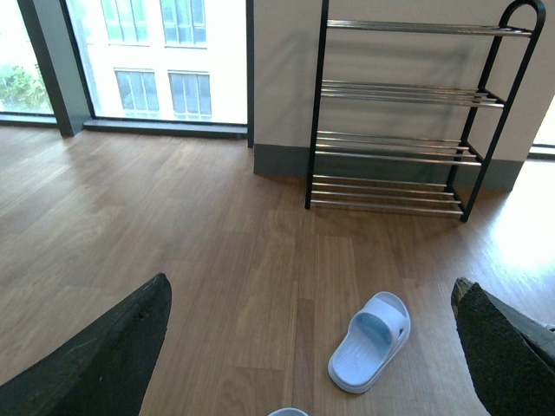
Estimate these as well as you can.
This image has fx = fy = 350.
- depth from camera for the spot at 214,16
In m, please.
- 1.508 m.
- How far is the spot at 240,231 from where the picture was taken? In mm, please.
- 982 mm.
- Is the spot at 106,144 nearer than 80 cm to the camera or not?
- No.
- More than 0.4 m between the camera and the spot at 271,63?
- Yes.
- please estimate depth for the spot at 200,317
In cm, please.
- 73.1 cm.
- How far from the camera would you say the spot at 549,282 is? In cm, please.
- 82.1 cm.
